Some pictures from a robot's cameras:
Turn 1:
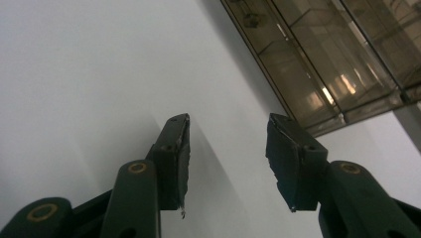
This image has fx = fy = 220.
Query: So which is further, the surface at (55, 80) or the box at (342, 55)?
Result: The box at (342, 55) is more distant.
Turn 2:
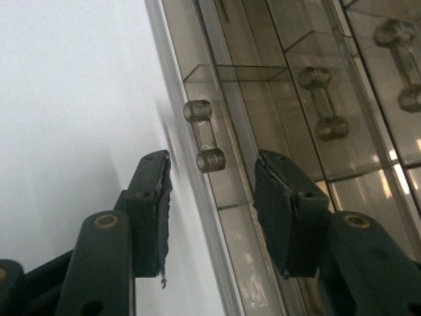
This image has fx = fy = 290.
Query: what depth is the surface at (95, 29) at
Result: That's 14.3 cm.
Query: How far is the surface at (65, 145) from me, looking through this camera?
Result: Roughly 12.2 cm from the viewpoint.
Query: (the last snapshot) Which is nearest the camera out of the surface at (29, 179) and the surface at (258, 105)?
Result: The surface at (29, 179) is closer to the camera.
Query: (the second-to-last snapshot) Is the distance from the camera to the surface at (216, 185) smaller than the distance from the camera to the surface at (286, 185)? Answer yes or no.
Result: No
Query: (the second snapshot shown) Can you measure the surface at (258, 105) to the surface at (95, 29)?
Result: Around 10.4 cm.
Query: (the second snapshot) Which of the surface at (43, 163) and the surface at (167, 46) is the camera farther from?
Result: the surface at (167, 46)
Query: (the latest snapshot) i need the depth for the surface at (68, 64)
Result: Close to 13.1 cm.
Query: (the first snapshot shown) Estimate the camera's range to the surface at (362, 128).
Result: I'd say 23.4 cm.
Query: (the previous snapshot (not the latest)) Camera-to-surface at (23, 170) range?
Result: Close to 8.6 cm.
